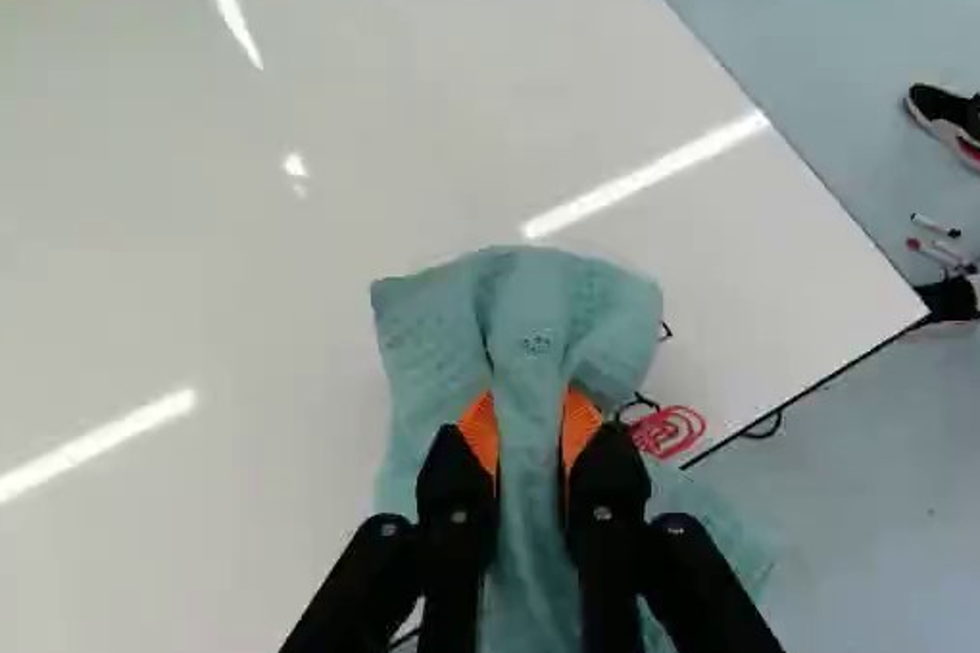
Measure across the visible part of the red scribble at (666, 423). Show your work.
Physical span ≈ 2.8 cm
Opposite edges: (659, 407), (681, 454)
Apparent span = √((681 - 659)² + (454 - 407)²) = 52 px
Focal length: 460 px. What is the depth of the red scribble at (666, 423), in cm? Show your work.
Depth = focal length · physical span / apparent span = 460 · 2.8 / 52 = 24.8 cm
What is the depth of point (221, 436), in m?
0.258
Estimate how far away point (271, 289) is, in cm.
28.4
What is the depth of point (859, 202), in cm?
119.7
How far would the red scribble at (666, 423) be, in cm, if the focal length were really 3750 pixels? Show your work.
Depth = focal length · physical span / apparent span = 3750 · 2.8 / 52 = 201.9 cm
